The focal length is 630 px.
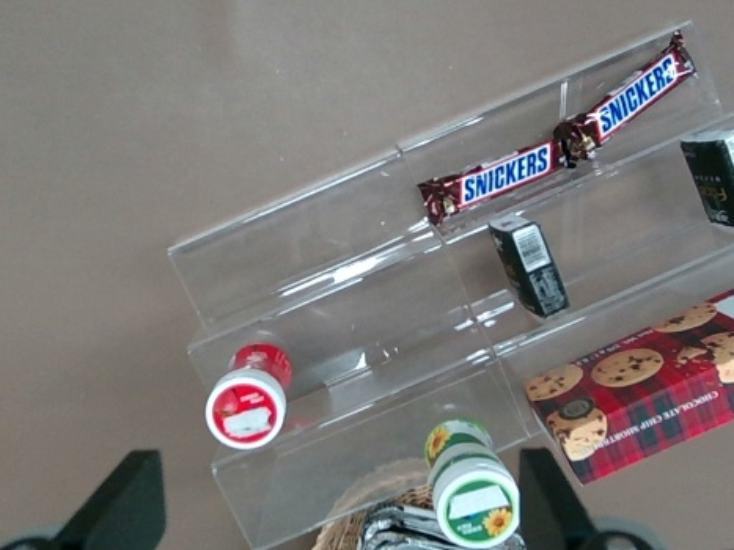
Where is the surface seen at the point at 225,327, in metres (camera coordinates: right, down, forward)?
(-0.124, 0.046, 0.555)

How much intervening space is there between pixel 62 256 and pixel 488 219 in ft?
1.259

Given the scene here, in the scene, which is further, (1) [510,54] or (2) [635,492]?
(2) [635,492]

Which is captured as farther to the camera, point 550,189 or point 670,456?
point 670,456

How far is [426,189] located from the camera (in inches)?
20.01

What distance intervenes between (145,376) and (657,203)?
507 millimetres

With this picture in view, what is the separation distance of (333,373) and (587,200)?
290 millimetres

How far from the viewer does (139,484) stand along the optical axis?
0.432 feet

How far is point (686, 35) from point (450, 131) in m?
0.231

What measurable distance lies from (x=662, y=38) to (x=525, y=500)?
54.4cm

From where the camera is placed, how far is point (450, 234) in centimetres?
54.5

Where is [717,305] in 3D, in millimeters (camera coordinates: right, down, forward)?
(237, 21, 418)

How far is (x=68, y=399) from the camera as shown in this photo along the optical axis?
0.599m

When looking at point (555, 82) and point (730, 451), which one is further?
point (730, 451)

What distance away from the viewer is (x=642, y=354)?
400 millimetres

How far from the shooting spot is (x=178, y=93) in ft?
1.803

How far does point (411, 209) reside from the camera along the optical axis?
0.573m

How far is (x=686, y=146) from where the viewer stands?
0.491m

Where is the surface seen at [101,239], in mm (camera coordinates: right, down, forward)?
(-239, -32, 571)

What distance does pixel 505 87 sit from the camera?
555 mm

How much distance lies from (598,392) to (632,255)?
245 mm
